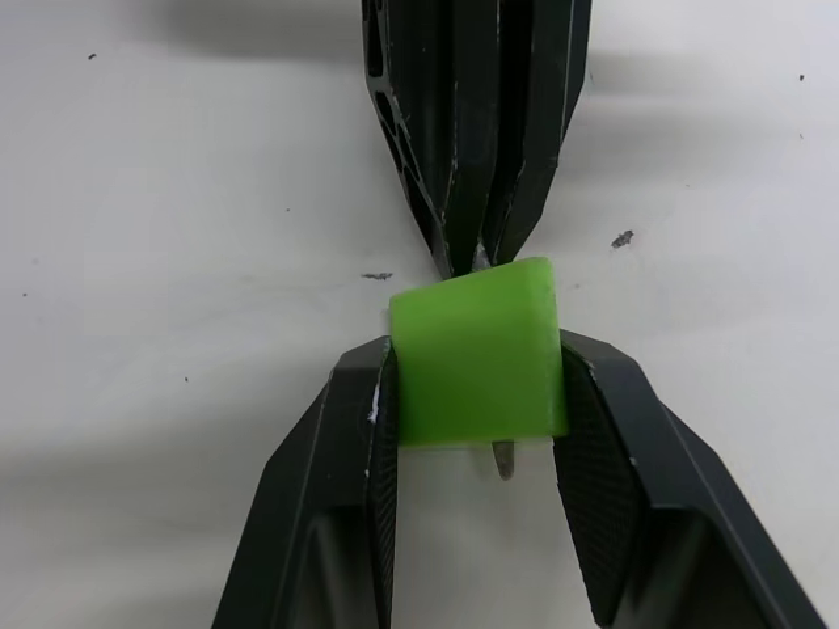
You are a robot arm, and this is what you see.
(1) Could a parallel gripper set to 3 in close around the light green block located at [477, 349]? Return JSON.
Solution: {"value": true}
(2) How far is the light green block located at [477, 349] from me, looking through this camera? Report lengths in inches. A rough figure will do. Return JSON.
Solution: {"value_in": 3}
